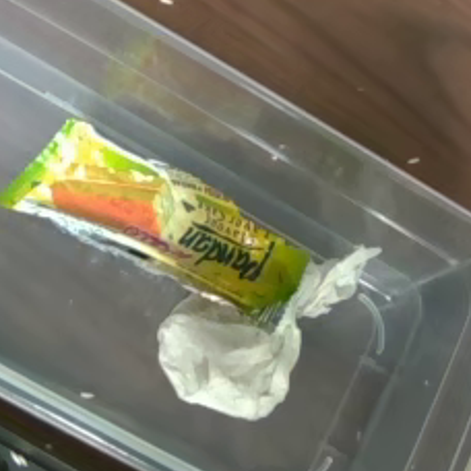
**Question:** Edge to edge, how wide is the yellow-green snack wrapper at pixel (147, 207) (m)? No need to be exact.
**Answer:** Around 0.04 metres.

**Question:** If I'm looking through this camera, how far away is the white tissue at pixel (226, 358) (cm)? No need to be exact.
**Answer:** Around 28 centimetres.

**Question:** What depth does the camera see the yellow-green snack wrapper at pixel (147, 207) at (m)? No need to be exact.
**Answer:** Around 0.30 metres.

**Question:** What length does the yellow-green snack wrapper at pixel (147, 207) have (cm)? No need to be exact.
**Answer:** Around 13 centimetres.

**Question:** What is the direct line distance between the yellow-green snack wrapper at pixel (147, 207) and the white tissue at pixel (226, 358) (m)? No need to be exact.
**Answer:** Around 0.08 metres.

